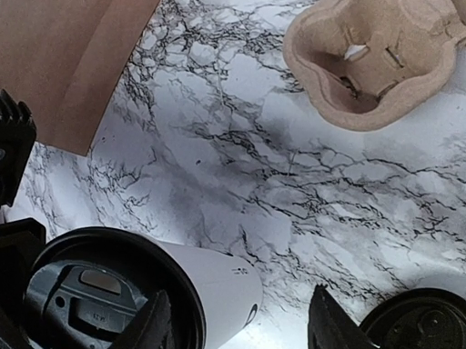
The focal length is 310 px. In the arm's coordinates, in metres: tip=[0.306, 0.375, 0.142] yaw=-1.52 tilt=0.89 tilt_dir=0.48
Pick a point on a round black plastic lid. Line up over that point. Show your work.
Round black plastic lid: at (428, 328)
Spot straight below the gripper: (320, 274)
Offset right in the image ≈ 0.075 m
Offset up in the image ≈ -0.043 m
Image right, in the arm's axes = (cos(yaw), sin(yaw)) = (cos(-1.52), sin(-1.52)) = (0.051, -0.999)
Image up, in the arm's axes = (-sin(yaw), cos(yaw)) = (0.999, 0.051)
Move = offset right · image right + offset up · image up = 0.075 · (0.051, -0.999) + (-0.043) · (0.999, 0.051) = (-0.039, -0.077) m
Target = tip + move = (0.306, 0.375) + (-0.039, -0.077) = (0.267, 0.298) m
Length of the move = √((-0.039)² + (-0.077)²) = 0.086 m
Lined up to begin with (within 0.02 m)? 0.086 ≥ 0.02, so no
